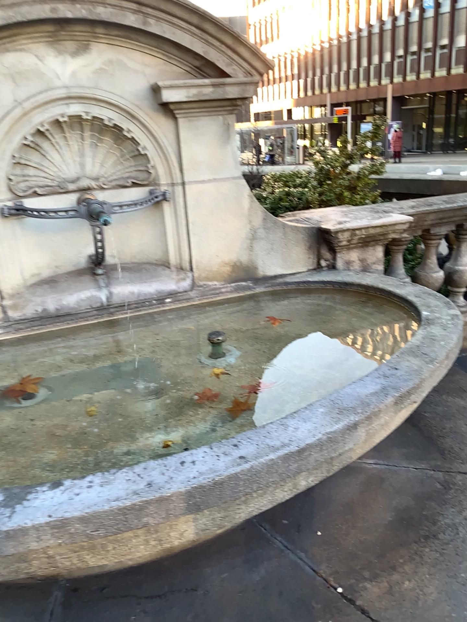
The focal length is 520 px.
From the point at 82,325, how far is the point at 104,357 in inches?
7.5

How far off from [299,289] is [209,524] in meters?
1.65

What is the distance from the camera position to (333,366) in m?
1.84

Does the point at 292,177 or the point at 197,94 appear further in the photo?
the point at 292,177

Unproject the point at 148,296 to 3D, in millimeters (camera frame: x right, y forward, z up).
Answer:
(-427, 2625, 39)

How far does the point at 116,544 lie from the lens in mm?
1338

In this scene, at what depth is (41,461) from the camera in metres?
1.43

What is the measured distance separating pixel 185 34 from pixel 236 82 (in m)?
0.32

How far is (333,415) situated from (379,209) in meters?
2.02

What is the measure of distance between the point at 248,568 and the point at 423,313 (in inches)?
50.5

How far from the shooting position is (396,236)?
9.96 feet

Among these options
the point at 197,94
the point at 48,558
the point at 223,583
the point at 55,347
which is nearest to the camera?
the point at 48,558

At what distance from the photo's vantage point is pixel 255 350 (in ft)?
7.99

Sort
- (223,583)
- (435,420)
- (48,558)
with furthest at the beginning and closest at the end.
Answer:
(435,420) > (223,583) > (48,558)

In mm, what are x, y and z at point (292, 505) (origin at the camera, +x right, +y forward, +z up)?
(257, 2230, -869)

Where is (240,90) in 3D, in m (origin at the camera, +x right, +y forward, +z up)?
(0.04, 2.37, 0.98)

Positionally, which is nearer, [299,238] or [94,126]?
[94,126]

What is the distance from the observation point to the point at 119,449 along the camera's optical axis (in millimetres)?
1473

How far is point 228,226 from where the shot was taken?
2688 millimetres

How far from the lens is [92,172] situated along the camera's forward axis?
250cm

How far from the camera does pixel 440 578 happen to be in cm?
188

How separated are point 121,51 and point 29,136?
1.82ft

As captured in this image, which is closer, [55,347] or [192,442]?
[192,442]
